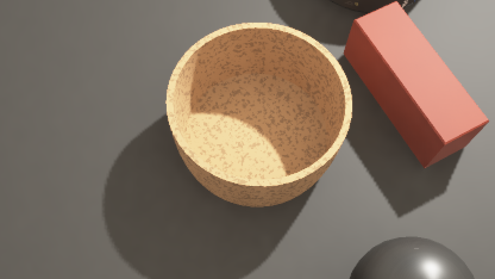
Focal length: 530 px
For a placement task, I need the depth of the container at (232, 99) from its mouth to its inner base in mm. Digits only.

37

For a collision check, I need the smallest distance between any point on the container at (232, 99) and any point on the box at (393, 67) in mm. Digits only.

26

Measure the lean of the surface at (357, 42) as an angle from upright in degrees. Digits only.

0

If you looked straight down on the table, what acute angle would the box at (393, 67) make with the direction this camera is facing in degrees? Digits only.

31

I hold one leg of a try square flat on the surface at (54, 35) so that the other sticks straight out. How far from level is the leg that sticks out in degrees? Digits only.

90

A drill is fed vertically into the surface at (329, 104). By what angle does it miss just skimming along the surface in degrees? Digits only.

7

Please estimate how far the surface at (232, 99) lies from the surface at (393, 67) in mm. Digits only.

88

